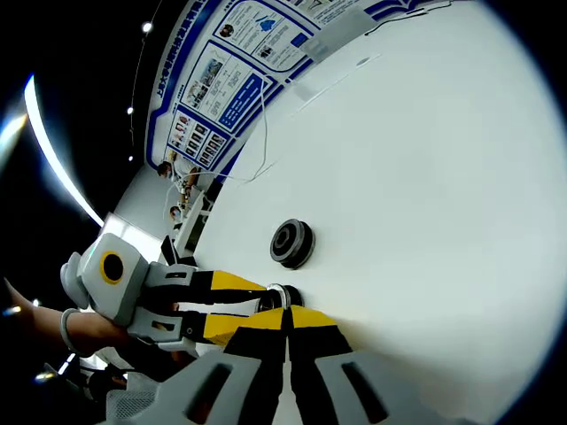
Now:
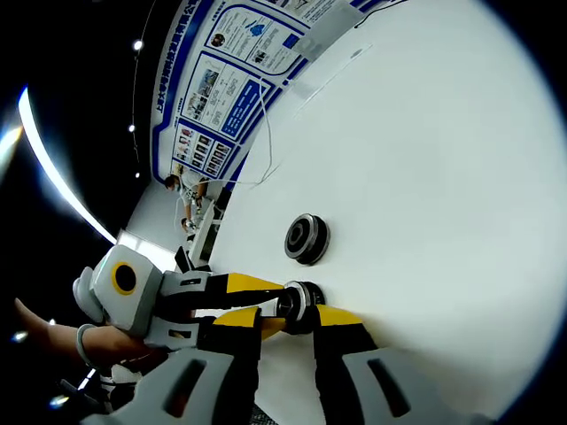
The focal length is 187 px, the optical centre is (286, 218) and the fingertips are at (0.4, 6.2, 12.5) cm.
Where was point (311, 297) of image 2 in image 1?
[291, 300]
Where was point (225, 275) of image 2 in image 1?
[210, 272]
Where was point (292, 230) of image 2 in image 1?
[279, 234]
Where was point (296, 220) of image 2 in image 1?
[283, 225]
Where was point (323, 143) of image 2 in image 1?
[318, 150]
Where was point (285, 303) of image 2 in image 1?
[267, 304]
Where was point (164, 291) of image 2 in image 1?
[149, 283]
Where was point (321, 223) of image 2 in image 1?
[307, 229]
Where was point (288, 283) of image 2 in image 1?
[270, 285]
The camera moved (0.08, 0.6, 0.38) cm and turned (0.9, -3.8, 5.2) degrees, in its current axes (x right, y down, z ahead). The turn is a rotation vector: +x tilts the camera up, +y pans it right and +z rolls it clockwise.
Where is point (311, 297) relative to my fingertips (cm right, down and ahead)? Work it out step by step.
In image 1: (291, 300)
Lens distortion: small
Corrected for the turn = (291, 300) rotated by (-0.9, 3.8, -5.2) degrees = (311, 303)
Disparity in y = 303 - 297 = 6 px, too small to triangulate
Depth by eye ≈ 12.4 cm
Right of the camera ≈ 1.7 cm
Down from the camera ≈ 5.6 cm
Offset = (right, down, depth) - fingertips = (1.7, 5.6, 12.4) - (0.4, 6.2, 12.5) = (1.3, -0.6, -0.1) cm
If I closed now, would that point be between the fingertips? yes
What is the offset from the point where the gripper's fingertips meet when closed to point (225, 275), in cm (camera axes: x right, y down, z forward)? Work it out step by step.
In image 1: (210, 272)
Lens distortion: small
Corrected for the turn = (210, 272) rotated by (-0.9, 3.8, -5.2) degrees = (229, 280)
Disparity in y = 280 - 275 = 5 px, too small to triangulate
Depth by eye ≈ 14.8 cm
Right of the camera ≈ -5.2 cm
Down from the camera ≈ 4.8 cm
Offset = (right, down, depth) - fingertips = (-5.2, 4.8, 14.8) - (0.4, 6.2, 12.5) = (-5.6, -1.4, 2.3) cm
If I closed now, would that point be between the fingertips? no
